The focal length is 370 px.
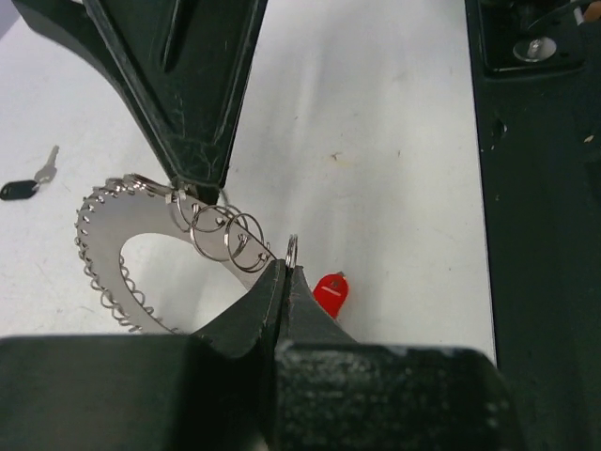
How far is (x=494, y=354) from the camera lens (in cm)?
20.2

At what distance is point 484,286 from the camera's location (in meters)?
0.221

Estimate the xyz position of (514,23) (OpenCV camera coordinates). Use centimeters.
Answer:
(18.3, -17.5, 31.0)

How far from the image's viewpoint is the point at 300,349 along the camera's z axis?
0.033 m

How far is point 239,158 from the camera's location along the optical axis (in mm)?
326

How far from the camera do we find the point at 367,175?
28.2 cm

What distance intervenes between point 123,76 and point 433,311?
19.8 cm

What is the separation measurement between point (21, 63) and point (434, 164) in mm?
606

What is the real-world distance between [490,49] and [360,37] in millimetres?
123

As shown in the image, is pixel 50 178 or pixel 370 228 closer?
pixel 370 228

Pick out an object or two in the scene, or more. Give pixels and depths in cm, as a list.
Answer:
- red key [330, 292]: 22.5 cm

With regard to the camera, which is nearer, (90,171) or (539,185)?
(539,185)

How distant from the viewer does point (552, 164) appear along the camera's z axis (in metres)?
0.247

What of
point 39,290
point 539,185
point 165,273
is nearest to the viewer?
point 539,185

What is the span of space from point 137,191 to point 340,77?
9.75 inches

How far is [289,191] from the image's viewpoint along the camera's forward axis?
294mm

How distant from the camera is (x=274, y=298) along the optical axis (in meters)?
0.104

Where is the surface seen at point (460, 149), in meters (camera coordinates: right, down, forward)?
(0.120, -0.059, 0.272)
